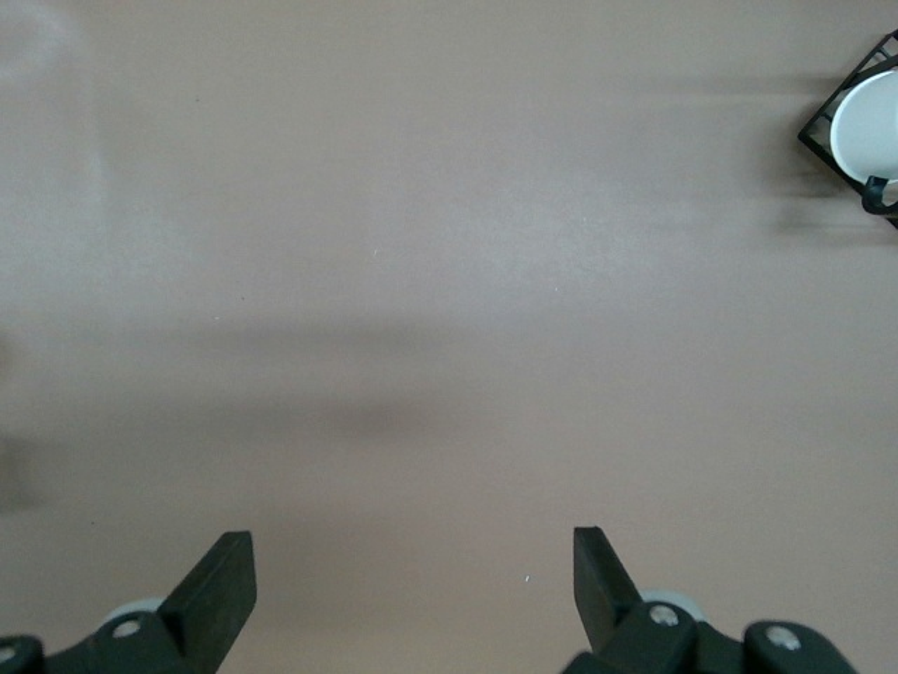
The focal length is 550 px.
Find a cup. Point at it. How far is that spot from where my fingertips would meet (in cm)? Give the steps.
Where the fingertips would meet: pixel (416, 537), depth ≈ 16.4 cm
Cup: pixel (865, 122), depth ≈ 45.5 cm
Forward = object depth - fingertip depth = 45.5 - 16.4 = 29.1 cm
Right of the fingertips ≈ 35.9 cm
Down from the fingertips ≈ -24.3 cm
Total distance = sqrt(forward^2 + right^2 + down^2) = sqrt(29.1^2 + 35.9^2 + (-24.3)^2) = 52.2 cm
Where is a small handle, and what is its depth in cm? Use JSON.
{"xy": [872, 200], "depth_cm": 47.5}
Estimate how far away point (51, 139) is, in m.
0.560
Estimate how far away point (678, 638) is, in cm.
9.7
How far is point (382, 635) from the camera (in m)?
0.618
